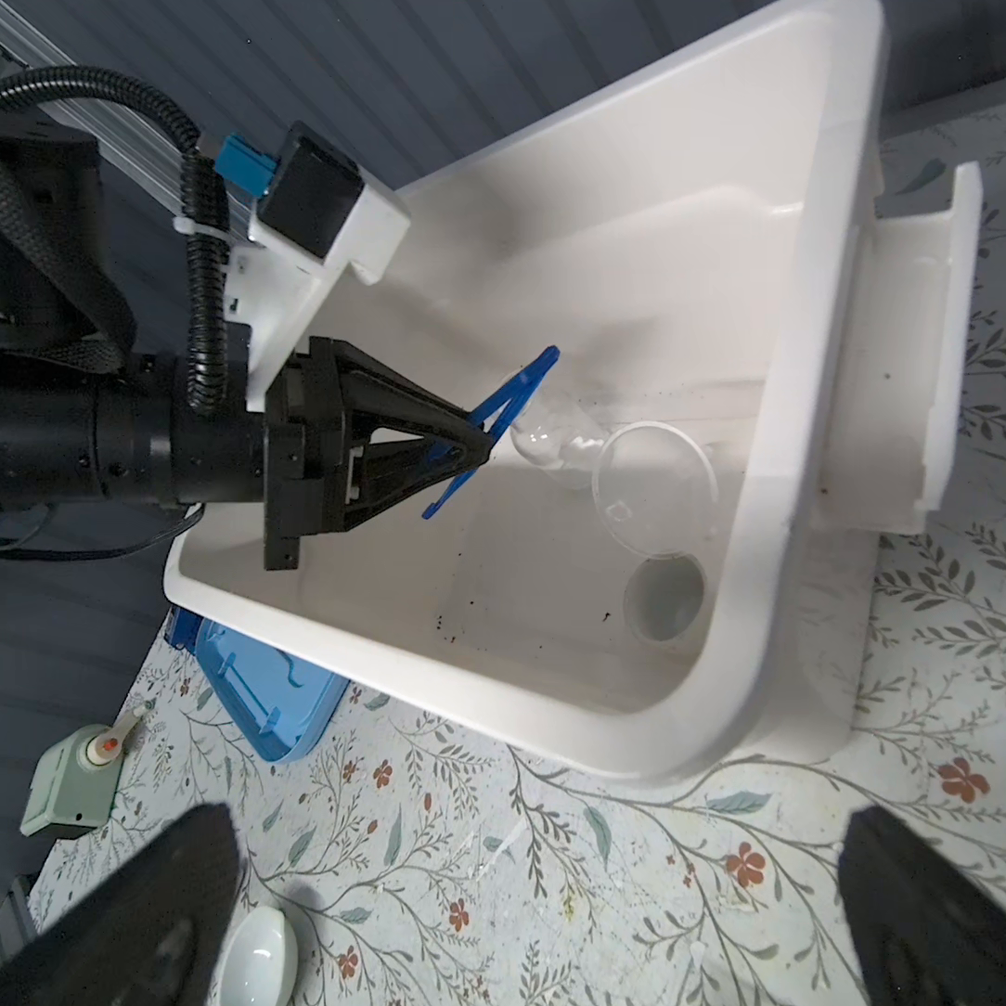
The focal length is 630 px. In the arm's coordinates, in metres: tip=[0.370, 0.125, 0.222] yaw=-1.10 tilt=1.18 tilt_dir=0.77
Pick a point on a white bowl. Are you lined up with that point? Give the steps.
White bowl: pixel (259, 965)
Going straight down, the gripper lands at: (855, 910)
Offset right in the picture ≈ -0.375 m
Offset up in the picture ≈ -0.013 m
Picture right, in the arm's axes = (cos(yaw), sin(yaw)) = (cos(-1.10), sin(-1.10)) = (0.454, -0.891)
Picture up, in the arm's axes = (-sin(yaw), cos(yaw)) = (0.891, 0.454)
Move = offset right * picture right + offset up * picture up = -0.375 * (0.454, -0.891) + (-0.013) * (0.891, 0.454) = (-0.182, 0.328) m
New position = tip + move = (0.370, 0.125) + (-0.182, 0.328) = (0.188, 0.453) m
Length of the move = sqrt((-0.182)^2 + 0.328^2) = 0.375 m
Lined up (within 0.02 m)? 0.375 >= 0.02, so no
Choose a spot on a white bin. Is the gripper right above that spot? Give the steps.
White bin: pixel (661, 234)
Going straight down, the gripper lands at: (855, 910)
Offset right in the picture ≈ 0.010 m (as if seen from straight overhead; perspective puts the point's pixel left of the landing spot)
Offset up in the picture ≈ 0.251 m
Picture right, in the arm's axes = (cos(yaw), sin(yaw)) = (cos(-1.10), sin(-1.10)) = (0.454, -0.891)
Picture up, in the arm's axes = (-sin(yaw), cos(yaw)) = (0.891, 0.454)
Move = offset right * picture right + offset up * picture up = 0.010 * (0.454, -0.891) + 0.251 * (0.891, 0.454) = (0.228, 0.105) m
New position = tip + move = (0.370, 0.125) + (0.228, 0.105) = (0.598, 0.230) m
Length of the move = sqrt(0.228^2 + 0.105^2) = 0.251 m
Lined up (within 0.02 m)? 0.251 >= 0.02, so no
